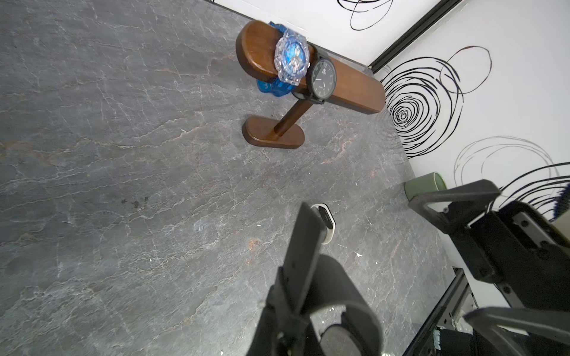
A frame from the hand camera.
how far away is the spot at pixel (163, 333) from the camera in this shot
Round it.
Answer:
Maybe 20cm.
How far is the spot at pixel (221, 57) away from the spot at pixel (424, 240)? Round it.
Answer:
It comes to 67cm.
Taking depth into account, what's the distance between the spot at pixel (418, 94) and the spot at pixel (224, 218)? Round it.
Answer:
Around 77cm.
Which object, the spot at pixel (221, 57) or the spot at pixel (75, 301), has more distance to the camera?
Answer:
The spot at pixel (221, 57) sits farther back.
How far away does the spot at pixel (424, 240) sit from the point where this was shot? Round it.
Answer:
Maybe 57cm.
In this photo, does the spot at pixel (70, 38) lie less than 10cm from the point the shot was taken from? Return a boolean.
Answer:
False
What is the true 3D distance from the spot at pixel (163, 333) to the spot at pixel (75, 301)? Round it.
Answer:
roughly 8cm
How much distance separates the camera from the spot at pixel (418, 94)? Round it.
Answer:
It's about 69cm away.
